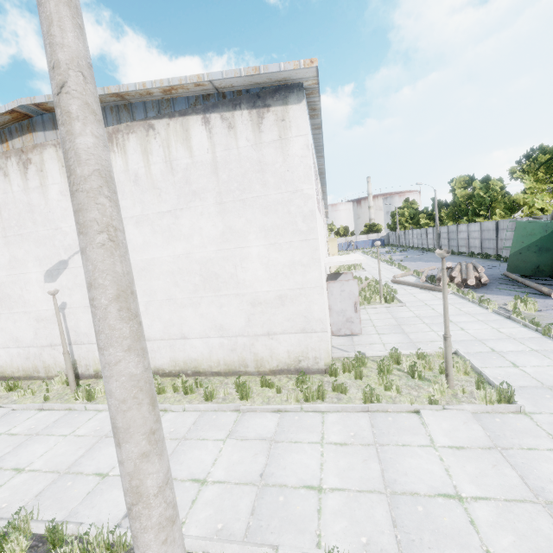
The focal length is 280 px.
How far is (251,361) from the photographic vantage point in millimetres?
8484

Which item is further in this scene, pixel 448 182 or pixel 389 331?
pixel 448 182

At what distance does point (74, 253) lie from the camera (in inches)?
361

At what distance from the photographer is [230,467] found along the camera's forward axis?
5.03 meters

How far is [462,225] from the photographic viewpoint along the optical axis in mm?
34688

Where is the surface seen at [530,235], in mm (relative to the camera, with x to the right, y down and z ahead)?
(15349, -2484, 16734)

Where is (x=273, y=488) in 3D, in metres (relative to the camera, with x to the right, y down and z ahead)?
(-0.05, 3.45, 4.50)

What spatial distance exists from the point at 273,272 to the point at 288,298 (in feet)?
2.83

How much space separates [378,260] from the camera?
49.7ft

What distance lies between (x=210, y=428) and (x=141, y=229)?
606cm

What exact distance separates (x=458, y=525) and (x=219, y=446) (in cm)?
408

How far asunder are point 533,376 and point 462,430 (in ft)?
10.6

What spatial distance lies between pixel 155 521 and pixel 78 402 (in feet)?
23.5

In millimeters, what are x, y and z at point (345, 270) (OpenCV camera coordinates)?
(7950, -650, 32000)

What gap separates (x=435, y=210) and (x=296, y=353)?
131 feet

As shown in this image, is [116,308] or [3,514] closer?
[116,308]

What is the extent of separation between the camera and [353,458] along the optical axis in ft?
16.1

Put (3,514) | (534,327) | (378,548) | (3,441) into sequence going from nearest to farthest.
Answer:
(378,548)
(3,514)
(3,441)
(534,327)

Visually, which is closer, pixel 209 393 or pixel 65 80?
pixel 65 80

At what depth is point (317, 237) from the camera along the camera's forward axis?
7.61 m

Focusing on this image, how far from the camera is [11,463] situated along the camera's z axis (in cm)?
584

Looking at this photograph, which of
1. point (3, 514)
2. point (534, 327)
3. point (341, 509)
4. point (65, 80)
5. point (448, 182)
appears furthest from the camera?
point (448, 182)

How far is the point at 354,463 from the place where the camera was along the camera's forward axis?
15.8ft
